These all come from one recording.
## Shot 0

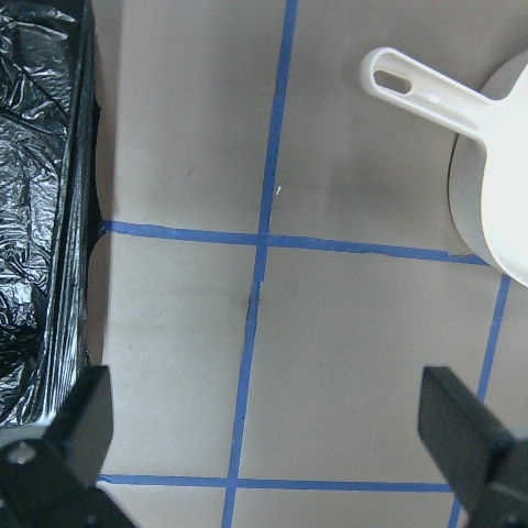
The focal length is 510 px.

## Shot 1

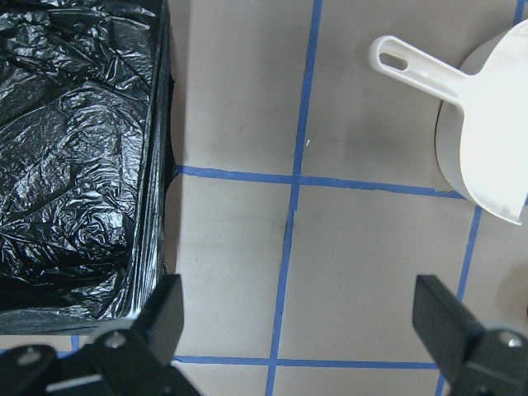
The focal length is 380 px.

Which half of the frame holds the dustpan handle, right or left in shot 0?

Right

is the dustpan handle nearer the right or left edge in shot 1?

Right

